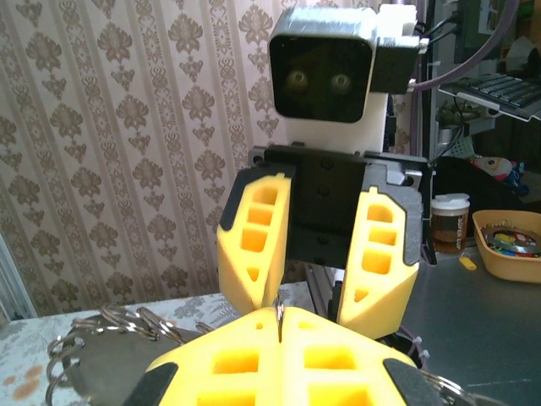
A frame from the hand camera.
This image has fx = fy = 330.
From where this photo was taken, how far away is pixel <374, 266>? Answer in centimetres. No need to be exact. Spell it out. Thirteen centimetres.
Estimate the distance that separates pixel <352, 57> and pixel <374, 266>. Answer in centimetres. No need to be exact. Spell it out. Eight centimetres.
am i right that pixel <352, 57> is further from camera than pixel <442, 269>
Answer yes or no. No.
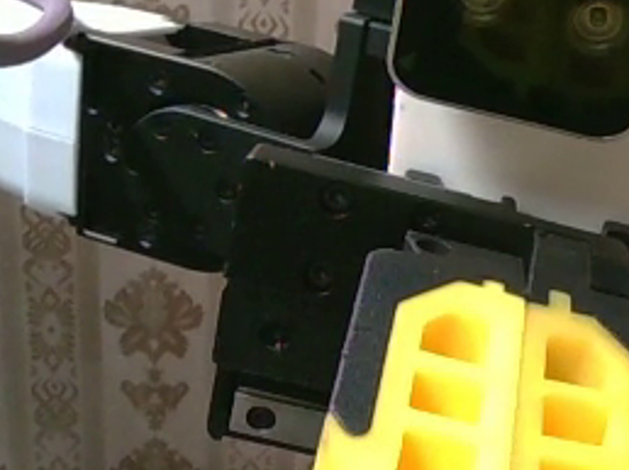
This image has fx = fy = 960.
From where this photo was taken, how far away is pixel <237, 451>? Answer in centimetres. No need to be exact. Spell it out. Seventy-four centimetres.
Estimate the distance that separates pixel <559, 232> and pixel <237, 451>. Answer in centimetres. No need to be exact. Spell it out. Sixty-one centimetres.
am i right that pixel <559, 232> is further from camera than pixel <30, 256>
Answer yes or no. No.
